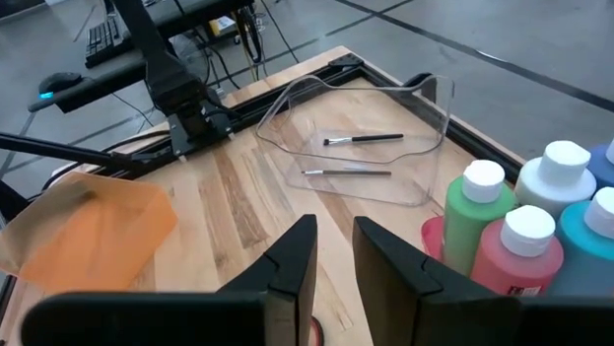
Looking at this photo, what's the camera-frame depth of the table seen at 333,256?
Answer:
41.0 cm
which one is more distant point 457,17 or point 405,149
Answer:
point 457,17
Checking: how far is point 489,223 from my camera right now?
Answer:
24.5 cm
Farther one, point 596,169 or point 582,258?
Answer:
point 596,169
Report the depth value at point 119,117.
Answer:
265.3 cm
